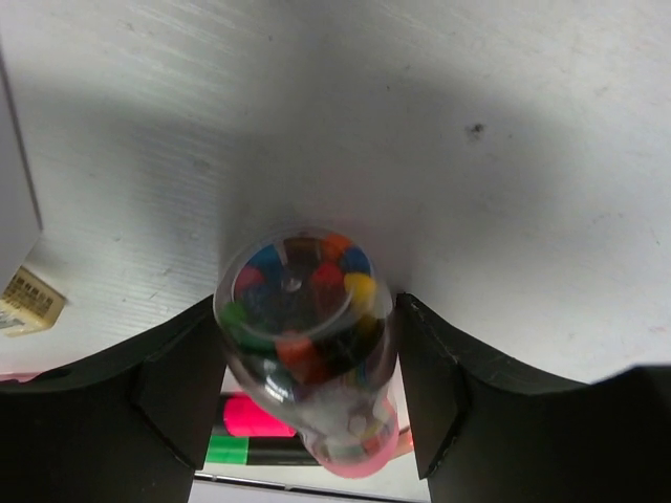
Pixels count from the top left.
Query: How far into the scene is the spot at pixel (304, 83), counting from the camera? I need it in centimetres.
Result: Somewhere near 9.1 centimetres.
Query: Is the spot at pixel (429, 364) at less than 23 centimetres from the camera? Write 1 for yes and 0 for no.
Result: 1
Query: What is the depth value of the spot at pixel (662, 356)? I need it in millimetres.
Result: 176 millimetres, roughly.
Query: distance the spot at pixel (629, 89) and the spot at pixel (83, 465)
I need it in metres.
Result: My estimate is 0.129 metres.
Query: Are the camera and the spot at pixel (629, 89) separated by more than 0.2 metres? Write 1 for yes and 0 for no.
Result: 0
